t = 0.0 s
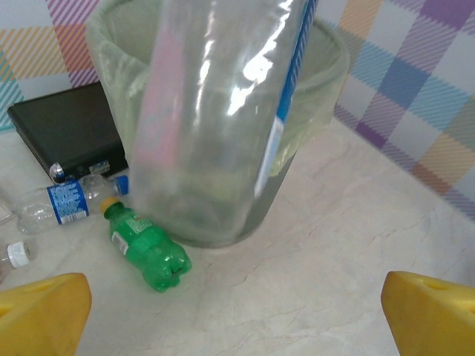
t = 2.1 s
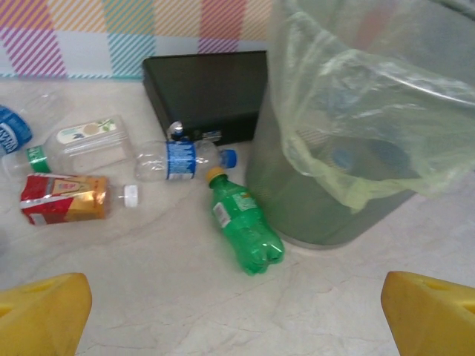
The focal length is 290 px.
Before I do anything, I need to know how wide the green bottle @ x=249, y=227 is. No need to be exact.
About 0.06 m, judging by the image.
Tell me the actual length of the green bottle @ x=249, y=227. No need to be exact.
Approximately 0.16 m.
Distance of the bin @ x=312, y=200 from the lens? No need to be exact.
The bin @ x=312, y=200 sits about 0.33 m away.
